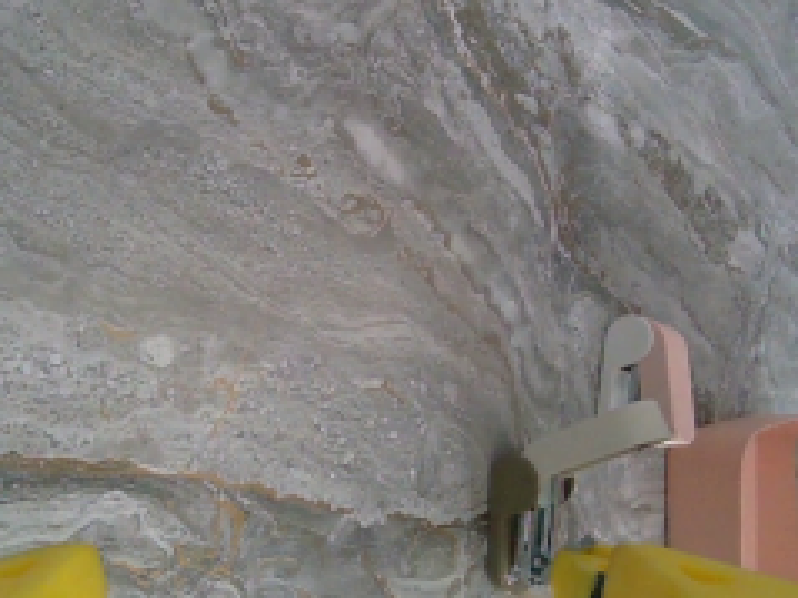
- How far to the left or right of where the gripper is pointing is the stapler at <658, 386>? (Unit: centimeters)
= 15.0 right
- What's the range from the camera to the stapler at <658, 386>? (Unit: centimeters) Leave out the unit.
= 29.3
